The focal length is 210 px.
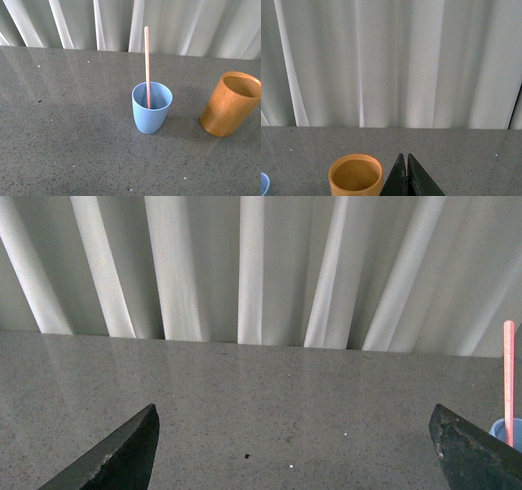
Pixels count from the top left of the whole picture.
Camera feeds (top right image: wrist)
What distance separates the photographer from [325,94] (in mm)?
611

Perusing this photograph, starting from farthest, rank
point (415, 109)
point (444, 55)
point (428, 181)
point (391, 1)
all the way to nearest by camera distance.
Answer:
point (415, 109), point (444, 55), point (391, 1), point (428, 181)

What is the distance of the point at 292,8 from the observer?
47.6 cm

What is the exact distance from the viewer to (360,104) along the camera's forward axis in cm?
61.5

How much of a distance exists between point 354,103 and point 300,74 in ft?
0.575

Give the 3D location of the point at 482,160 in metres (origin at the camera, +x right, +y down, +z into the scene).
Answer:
(0.225, 0.154, 0.516)

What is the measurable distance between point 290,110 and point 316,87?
14.3cm

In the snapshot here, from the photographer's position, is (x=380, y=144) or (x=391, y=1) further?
(x=380, y=144)

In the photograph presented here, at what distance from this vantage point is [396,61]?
573 millimetres

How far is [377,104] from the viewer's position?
60.9 centimetres

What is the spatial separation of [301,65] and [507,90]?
0.560 metres

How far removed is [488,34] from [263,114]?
664 mm

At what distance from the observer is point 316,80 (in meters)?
0.577

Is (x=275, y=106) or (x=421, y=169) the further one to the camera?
(x=275, y=106)

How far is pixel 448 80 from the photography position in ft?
1.870

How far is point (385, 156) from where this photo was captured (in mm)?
524

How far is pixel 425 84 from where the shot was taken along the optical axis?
573 millimetres

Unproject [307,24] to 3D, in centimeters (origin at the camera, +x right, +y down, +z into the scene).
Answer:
(-20.2, -17.6, 50.6)

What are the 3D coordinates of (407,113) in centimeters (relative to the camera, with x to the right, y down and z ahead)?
(4.9, 4.7, 63.6)

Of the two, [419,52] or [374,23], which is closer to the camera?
[374,23]

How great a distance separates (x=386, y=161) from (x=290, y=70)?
342mm

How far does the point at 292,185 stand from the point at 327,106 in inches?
10.12

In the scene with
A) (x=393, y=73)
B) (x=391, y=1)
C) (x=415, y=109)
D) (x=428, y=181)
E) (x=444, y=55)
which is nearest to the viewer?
(x=428, y=181)
